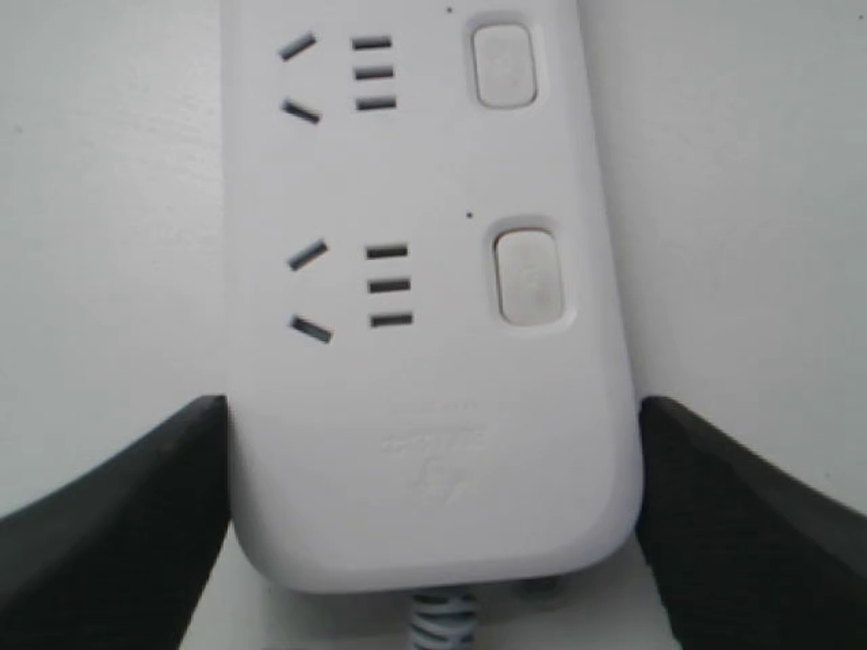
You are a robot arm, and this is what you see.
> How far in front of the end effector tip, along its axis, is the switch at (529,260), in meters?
0.009
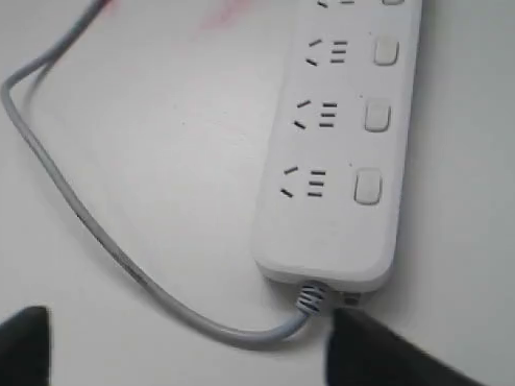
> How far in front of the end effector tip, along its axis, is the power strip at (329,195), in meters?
0.150
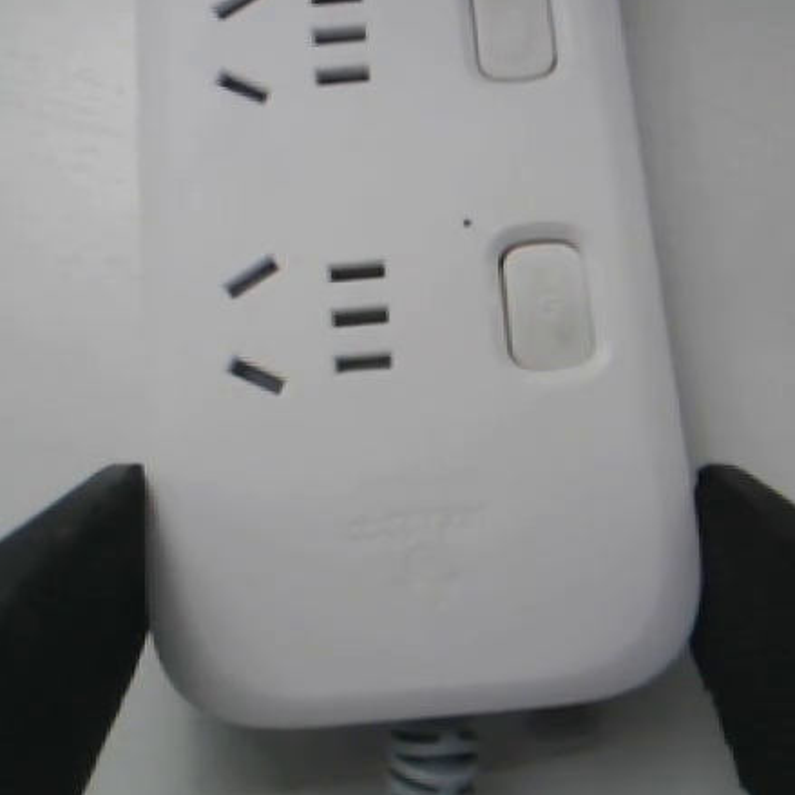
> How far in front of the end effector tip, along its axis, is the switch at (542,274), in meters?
0.009
